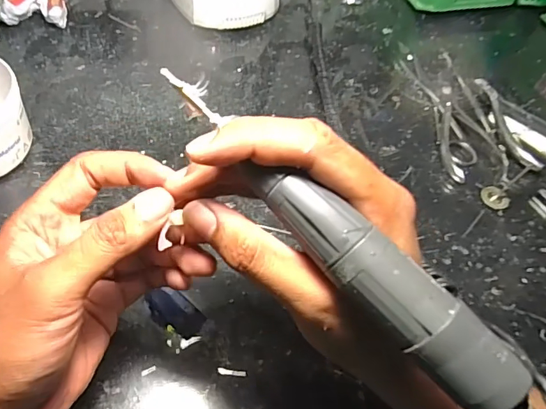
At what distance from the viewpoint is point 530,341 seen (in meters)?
0.339

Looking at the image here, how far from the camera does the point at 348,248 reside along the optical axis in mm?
172

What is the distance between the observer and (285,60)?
48.7cm

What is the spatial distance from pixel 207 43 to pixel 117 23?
101 mm

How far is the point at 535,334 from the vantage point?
13.45 inches

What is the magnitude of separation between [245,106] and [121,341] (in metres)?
0.246

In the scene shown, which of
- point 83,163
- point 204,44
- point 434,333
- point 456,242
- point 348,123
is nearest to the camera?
point 434,333

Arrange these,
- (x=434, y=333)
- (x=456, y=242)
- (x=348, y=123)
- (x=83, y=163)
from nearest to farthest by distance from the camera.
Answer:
(x=434, y=333) → (x=83, y=163) → (x=456, y=242) → (x=348, y=123)

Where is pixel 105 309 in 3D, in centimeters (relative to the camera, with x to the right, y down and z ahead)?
(-8.6, 5.4, 22.4)

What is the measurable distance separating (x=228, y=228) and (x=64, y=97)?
0.301 meters

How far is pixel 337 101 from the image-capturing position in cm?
45.5

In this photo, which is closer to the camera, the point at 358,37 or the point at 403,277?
the point at 403,277

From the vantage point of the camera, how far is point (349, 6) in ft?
1.859

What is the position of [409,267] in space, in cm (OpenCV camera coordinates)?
(4.8, 2.3, 17.4)

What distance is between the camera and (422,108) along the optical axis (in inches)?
18.50

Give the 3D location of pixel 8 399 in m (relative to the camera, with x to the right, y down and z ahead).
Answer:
(-0.103, 0.076, 0.162)

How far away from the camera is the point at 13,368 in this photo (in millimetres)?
161

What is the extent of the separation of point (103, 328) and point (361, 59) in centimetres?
39.4

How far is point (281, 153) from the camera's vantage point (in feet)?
0.565

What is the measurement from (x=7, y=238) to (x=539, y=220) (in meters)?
0.391

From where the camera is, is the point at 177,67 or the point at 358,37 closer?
the point at 177,67

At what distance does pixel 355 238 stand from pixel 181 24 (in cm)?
40.5
